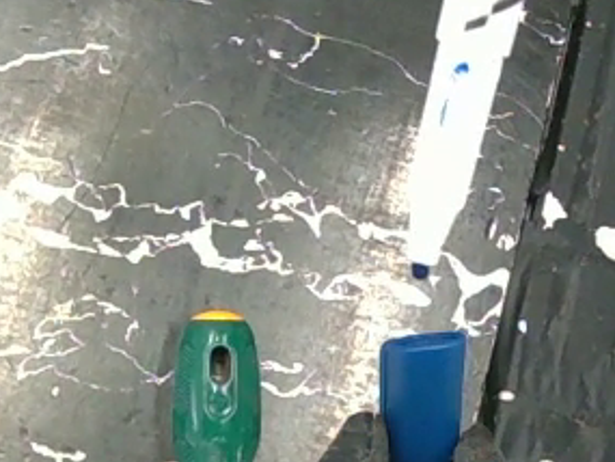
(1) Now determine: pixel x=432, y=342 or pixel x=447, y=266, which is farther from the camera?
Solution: Pixel x=447, y=266
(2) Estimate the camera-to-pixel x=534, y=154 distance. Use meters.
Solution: 0.35 meters
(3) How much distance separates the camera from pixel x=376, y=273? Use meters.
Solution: 0.33 meters
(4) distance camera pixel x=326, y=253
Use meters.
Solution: 0.33 meters
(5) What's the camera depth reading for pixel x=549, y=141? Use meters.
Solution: 0.36 meters
